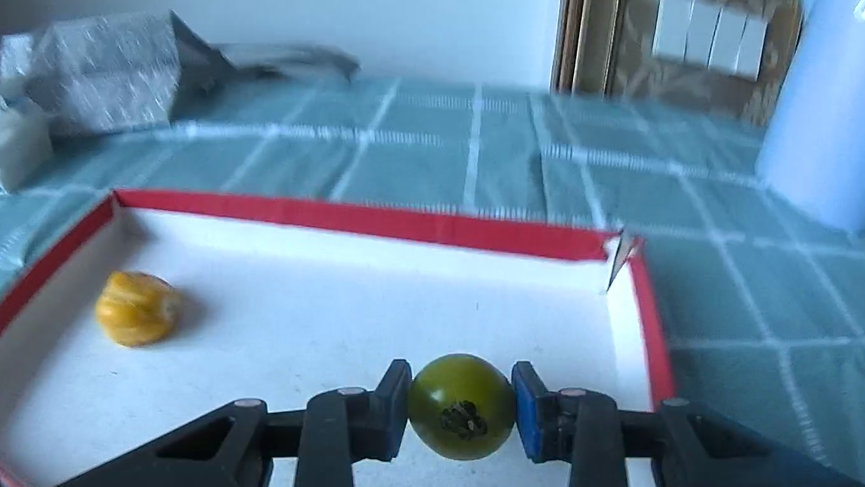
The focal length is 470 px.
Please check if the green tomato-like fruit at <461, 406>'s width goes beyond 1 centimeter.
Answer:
Yes.
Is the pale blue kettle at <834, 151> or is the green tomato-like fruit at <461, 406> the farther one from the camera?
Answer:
The pale blue kettle.
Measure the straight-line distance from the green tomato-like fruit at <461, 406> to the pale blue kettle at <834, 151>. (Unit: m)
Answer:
0.406 meters.
